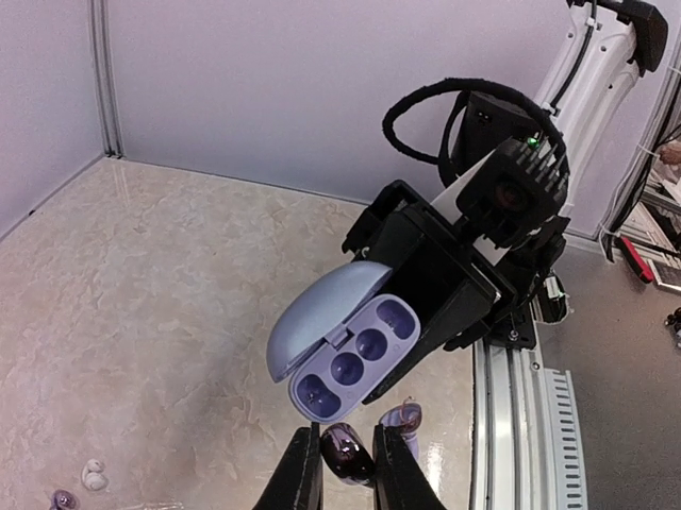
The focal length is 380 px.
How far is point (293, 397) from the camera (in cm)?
13.5
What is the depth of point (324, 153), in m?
0.644
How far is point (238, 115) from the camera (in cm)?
62.7
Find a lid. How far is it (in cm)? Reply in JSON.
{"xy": [342, 291], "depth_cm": 13.4}
